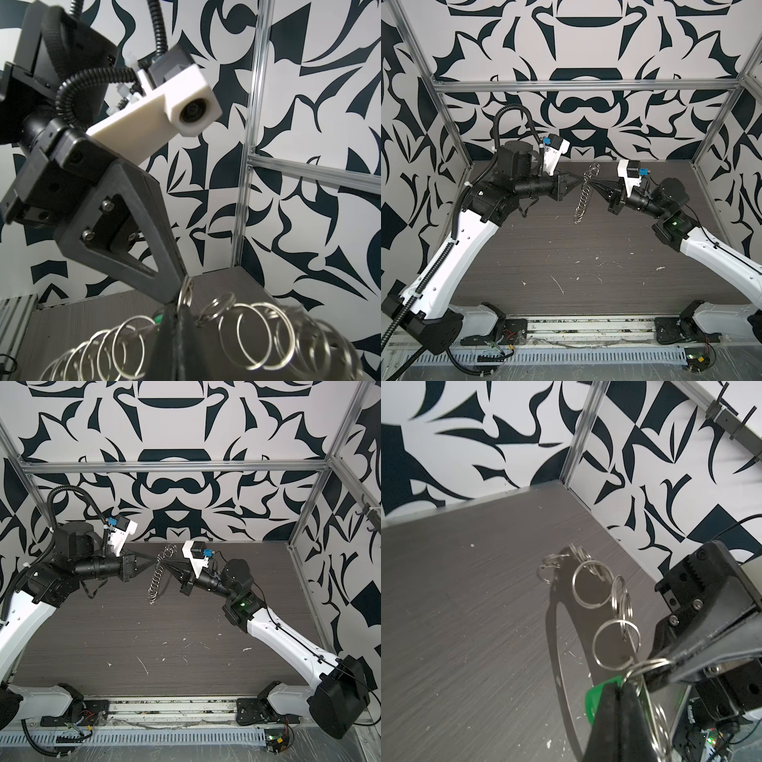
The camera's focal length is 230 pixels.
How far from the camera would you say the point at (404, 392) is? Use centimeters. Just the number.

44.8

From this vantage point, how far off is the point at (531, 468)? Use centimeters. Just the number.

78.2

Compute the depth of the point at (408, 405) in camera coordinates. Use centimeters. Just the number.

46.6

